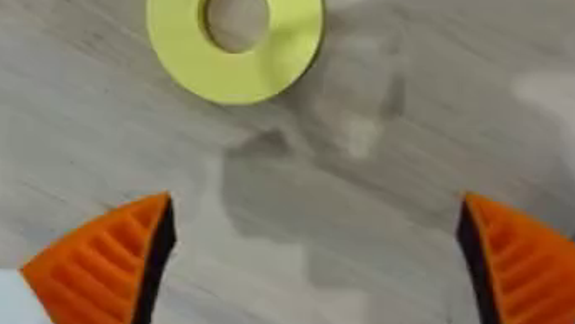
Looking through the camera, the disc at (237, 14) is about 32cm away.
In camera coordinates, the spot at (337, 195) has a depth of 34cm.
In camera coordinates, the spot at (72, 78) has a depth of 34cm.
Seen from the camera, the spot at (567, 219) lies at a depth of 33cm.
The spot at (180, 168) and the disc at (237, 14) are 9cm apart.
